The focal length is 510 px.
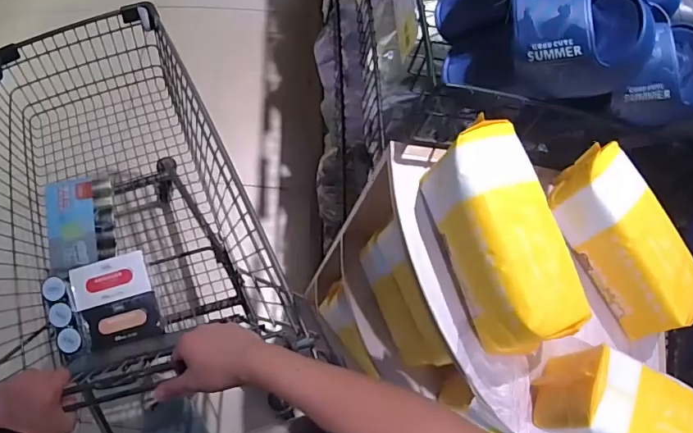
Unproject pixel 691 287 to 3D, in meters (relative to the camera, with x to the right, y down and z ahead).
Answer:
(0.407, 0.061, 0.482)

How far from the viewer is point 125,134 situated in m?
1.053

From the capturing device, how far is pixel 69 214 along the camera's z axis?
946mm

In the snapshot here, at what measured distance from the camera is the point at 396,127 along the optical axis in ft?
2.579

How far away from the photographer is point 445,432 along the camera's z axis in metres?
0.388

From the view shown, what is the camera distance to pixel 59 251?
3.038 feet

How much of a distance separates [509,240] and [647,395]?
0.734 ft

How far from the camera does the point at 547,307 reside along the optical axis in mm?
439

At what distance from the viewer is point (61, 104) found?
0.988m

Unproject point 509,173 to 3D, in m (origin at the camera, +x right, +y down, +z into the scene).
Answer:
(0.162, -0.045, 0.480)

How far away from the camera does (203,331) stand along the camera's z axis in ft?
1.690

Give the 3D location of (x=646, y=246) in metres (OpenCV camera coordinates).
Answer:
(0.336, 0.019, 0.489)

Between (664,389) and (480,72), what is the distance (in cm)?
40.3

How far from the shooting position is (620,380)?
1.388 feet

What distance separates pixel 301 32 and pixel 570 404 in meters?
1.602

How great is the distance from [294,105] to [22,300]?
1110 mm
